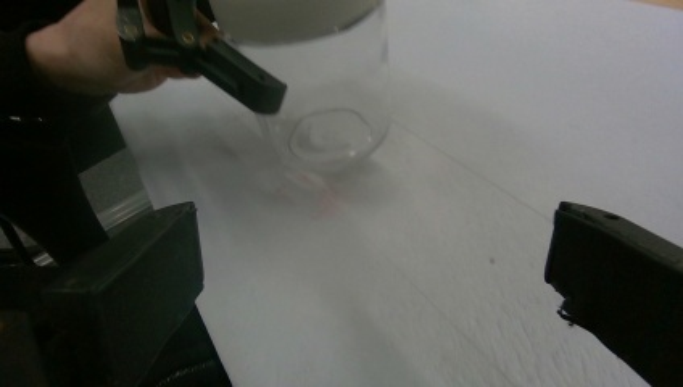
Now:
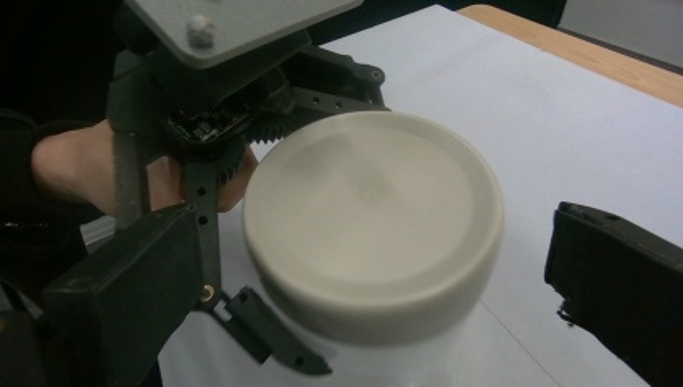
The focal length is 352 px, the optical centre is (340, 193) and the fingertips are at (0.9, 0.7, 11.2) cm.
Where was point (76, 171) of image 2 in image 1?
[68, 44]
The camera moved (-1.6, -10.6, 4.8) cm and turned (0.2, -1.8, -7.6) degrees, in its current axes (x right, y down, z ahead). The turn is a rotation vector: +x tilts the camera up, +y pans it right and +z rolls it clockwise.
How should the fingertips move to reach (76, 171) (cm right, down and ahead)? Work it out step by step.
Same point in image 1: (68, 44)
Lens distortion: small
With the camera's turn undone = (68, 44) rotated by (-0.2, 1.8, 7.6) degrees = (107, 16)
Parallax in y = 16 - 171 = -155 px
Pixels from centre = 16 - 193 = -177 px
Depth = (focal length * move down - pixels from centre * move ahead) / parallax = (352 * (-10.6) - (-177) * 4.8) / (-155) = (-3731.2 - (-849.6)) / (-155) = -2881.6 / (-155) = 18.6 cm
Right of the camera ≈ -14.2 cm
Down from the camera ≈ -1.1 cm
From the fingertips = (right, down, depth) - fingertips = (-14.2, -1.1, 18.6) - (0.9, 0.7, 11.2) = (-15.1, -1.8, 7.4) cm
Would the fingertips close on that exact spot? no
